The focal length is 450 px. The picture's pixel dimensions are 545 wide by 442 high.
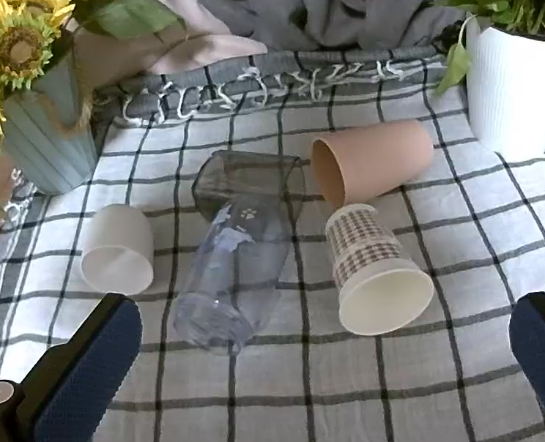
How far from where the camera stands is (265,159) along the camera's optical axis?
1.445 ft

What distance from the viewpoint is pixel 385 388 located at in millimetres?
314

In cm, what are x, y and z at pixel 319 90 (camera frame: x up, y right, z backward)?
(16.6, 5.9, -55.7)

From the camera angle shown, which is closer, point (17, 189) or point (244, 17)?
point (17, 189)

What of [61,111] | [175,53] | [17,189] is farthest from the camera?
[175,53]

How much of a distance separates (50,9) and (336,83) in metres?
0.361

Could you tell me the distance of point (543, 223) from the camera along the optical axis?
1.240 feet

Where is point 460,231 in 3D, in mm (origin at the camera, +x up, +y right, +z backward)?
(-13, 173, -394)

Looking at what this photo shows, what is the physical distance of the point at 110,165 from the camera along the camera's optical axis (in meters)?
0.541

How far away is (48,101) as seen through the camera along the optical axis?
0.421 meters

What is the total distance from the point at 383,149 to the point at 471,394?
22.8 centimetres

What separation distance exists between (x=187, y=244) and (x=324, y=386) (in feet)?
0.641

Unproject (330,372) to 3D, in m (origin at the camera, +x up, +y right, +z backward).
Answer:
(-0.117, 0.041, -0.331)

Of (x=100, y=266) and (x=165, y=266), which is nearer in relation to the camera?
(x=100, y=266)

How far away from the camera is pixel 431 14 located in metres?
0.514

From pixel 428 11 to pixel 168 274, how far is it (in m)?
0.445

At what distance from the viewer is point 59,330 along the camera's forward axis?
1.271 ft

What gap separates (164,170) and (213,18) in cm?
23.8

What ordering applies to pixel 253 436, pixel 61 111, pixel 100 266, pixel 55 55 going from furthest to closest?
pixel 61 111 → pixel 55 55 → pixel 100 266 → pixel 253 436

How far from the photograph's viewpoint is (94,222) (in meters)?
0.396

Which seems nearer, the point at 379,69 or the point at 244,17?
the point at 379,69

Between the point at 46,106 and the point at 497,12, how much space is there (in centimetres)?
45.5

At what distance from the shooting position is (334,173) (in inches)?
16.89
